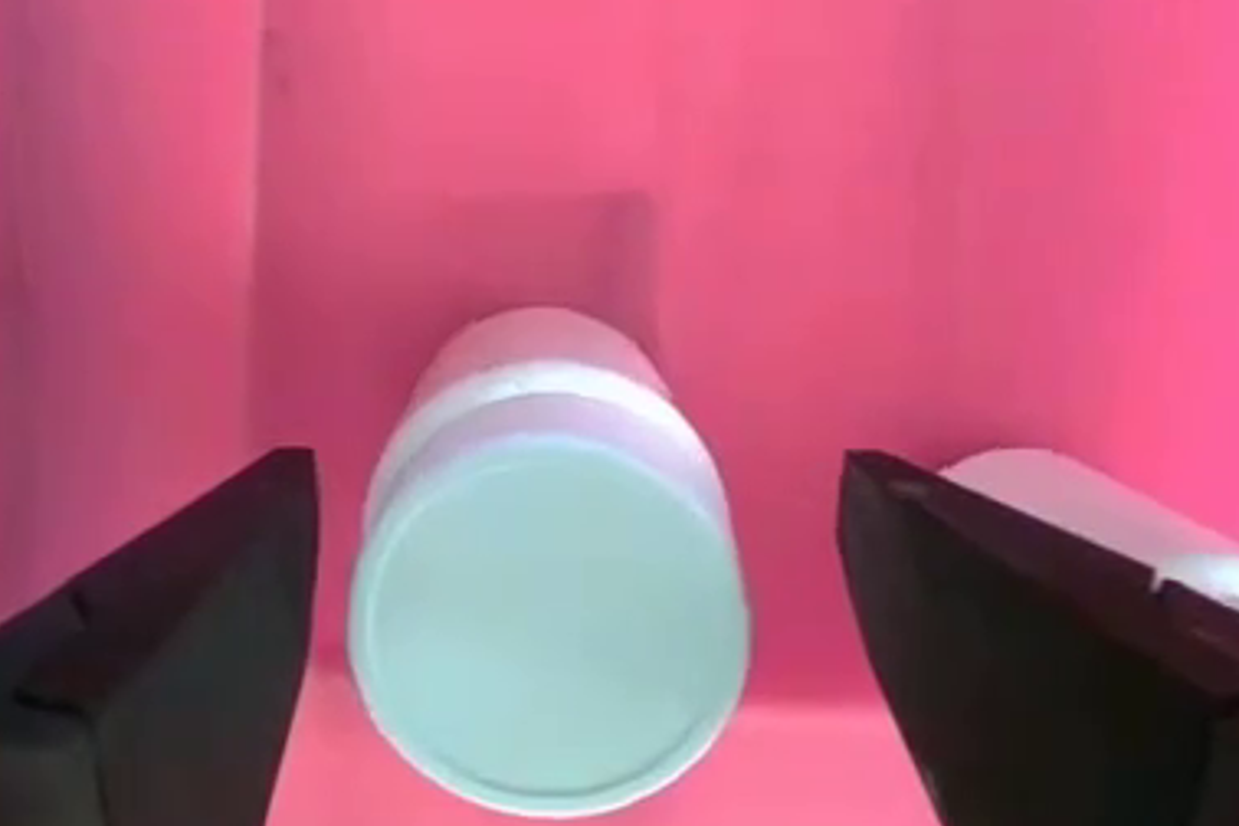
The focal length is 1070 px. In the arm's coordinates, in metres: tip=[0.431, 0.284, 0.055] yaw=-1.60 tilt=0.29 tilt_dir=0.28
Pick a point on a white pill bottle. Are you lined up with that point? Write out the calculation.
White pill bottle: at (549, 575)
Going straight down, the gripper lands at: (591, 489)
Offset right in the image ~ -0.004 m
Offset up in the image ~ -0.005 m
Image right, in the arm's axes = (cos(yaw), sin(yaw)) = (cos(-1.60), sin(-1.60)) = (-0.029, -1.000)
Image up, in the arm's axes = (-sin(yaw), cos(yaw)) = (1.000, -0.029)
Move = offset right * image right + offset up * image up = -0.004 * (-0.029, -1.000) + (-0.005) * (1.000, -0.029) = (-0.005, 0.004) m
New position = tip + move = (0.431, 0.284) + (-0.005, 0.004) = (0.426, 0.288) m
Length of the move = sqrt((-0.005)**2 + 0.004**2) = 0.006 m
Lined up (within 0.02 m)? 0.006 < 0.02, so yes
